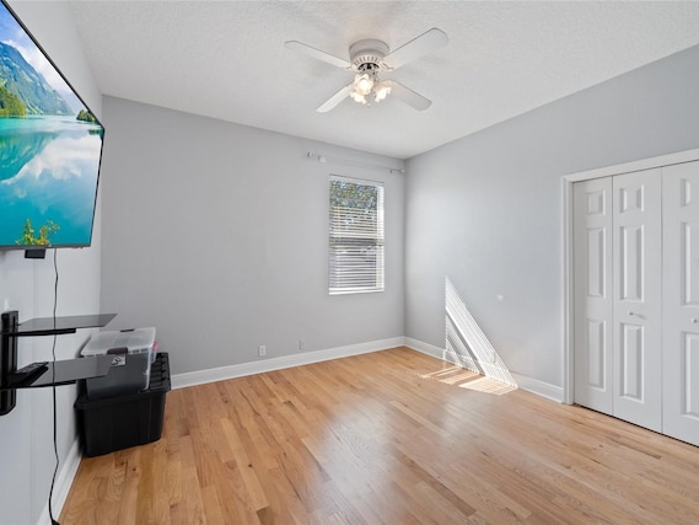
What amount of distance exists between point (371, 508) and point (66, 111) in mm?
2423

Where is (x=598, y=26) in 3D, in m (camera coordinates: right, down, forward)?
(1.65, -1.56, 2.03)

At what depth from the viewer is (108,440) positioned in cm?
212

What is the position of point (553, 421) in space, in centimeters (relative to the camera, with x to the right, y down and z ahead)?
(174, 135, 262)

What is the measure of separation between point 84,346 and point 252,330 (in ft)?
5.18

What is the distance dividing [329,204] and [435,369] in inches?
99.7

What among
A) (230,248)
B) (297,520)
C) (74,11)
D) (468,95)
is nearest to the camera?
(297,520)

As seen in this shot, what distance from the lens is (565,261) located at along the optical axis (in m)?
2.93

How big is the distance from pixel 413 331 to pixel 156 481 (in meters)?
3.59

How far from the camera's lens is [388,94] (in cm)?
250

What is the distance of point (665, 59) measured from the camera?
2.36 meters

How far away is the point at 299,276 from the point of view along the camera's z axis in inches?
154

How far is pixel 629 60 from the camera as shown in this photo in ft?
7.86

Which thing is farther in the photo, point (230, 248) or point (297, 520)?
point (230, 248)

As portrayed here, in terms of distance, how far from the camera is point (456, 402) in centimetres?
293

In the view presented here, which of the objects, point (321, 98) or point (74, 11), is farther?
point (321, 98)

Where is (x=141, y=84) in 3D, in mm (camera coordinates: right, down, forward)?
(-1858, -1592, 2704)

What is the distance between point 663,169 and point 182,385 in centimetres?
474

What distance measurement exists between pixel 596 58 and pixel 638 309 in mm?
2031

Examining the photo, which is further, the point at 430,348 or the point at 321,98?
the point at 430,348

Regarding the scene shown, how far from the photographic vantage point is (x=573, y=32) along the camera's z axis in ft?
6.82

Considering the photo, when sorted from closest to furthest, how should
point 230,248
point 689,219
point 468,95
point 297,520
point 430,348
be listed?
1. point 297,520
2. point 689,219
3. point 468,95
4. point 230,248
5. point 430,348

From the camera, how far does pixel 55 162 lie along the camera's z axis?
1195mm
